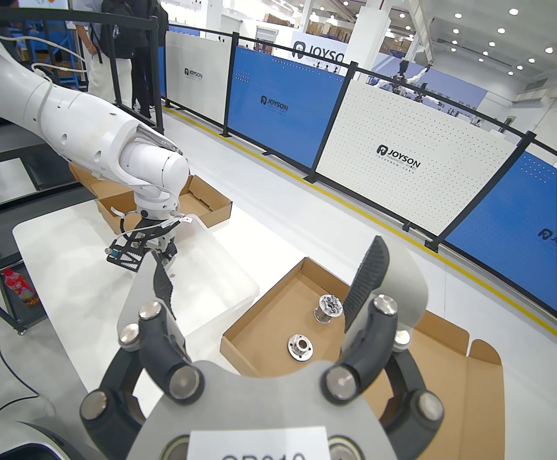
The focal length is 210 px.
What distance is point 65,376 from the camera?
2.514 feet

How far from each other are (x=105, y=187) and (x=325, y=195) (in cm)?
185.6

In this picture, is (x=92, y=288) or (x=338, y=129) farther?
(x=338, y=129)

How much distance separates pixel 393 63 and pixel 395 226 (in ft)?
11.436

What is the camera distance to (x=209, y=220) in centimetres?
65.2

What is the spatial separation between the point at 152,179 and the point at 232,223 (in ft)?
1.177

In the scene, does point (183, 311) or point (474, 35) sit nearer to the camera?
point (183, 311)

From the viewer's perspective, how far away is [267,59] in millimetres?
2037

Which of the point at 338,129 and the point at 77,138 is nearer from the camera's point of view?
the point at 77,138

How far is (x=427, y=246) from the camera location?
183.3 centimetres

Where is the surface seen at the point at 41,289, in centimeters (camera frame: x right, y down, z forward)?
(-49.4, 12.2, 42.6)

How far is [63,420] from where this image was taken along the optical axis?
2.188ft

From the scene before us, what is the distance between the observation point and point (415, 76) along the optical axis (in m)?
3.311

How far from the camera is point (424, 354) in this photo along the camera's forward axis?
44.0cm

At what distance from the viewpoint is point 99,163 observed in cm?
31.0

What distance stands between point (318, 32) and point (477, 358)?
5.207 m

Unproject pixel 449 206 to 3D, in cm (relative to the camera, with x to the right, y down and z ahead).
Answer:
(142.4, -20.8, 161.5)

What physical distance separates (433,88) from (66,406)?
552.1 cm

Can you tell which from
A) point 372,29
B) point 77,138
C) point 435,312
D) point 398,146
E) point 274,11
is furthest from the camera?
point 274,11

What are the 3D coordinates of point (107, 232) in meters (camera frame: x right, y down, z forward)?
(-0.451, 0.000, 0.570)

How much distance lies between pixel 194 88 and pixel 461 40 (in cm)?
506.9

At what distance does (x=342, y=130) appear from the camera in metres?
1.863

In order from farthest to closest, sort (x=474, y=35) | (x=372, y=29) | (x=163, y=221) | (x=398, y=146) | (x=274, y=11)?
(x=274, y=11)
(x=474, y=35)
(x=372, y=29)
(x=398, y=146)
(x=163, y=221)
